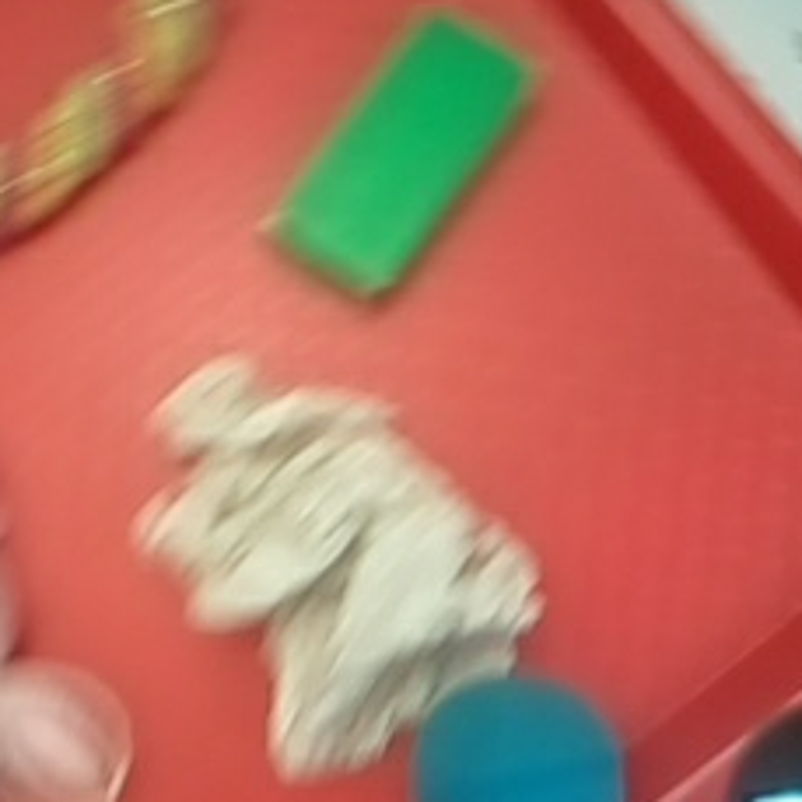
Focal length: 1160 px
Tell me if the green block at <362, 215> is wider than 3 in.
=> no
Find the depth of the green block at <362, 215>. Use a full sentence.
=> The distance between the lens and the green block at <362, 215> is 24.5 cm.
